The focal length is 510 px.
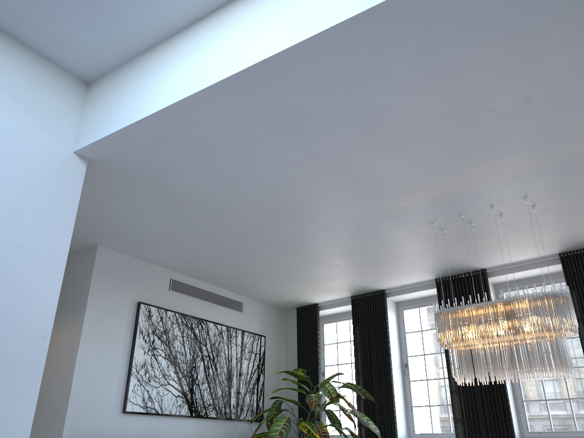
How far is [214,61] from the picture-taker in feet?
11.3

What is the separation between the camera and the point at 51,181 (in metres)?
3.89

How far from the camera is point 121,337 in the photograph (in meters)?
5.96

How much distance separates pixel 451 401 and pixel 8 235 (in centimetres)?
551

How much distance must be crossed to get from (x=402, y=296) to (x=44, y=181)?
17.9 ft

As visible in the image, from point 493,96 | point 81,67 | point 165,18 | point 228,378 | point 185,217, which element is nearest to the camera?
point 493,96

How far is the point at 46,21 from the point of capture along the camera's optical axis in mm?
3787

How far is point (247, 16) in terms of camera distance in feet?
11.2

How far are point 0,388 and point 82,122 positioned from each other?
2.10m

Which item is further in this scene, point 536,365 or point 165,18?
point 536,365

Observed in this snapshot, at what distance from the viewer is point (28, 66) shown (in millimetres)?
3985

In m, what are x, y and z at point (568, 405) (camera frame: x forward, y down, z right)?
(6.00, 2.45, 3.29)

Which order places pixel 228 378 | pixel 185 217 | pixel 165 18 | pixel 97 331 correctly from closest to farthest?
pixel 165 18 → pixel 185 217 → pixel 97 331 → pixel 228 378

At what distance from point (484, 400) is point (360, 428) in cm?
184

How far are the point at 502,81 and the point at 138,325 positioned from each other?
491 cm

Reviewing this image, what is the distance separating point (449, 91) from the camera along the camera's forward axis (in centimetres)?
341

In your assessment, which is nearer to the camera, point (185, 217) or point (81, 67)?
point (81, 67)

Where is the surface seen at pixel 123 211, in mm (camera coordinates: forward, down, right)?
(5171, 134, -1725)

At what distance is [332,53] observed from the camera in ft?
10.1

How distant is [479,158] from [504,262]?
2.86 meters

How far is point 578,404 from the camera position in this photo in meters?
5.94

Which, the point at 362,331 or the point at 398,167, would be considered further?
the point at 362,331

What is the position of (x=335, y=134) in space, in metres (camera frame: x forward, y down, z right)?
(3.88, -0.49, 0.33)
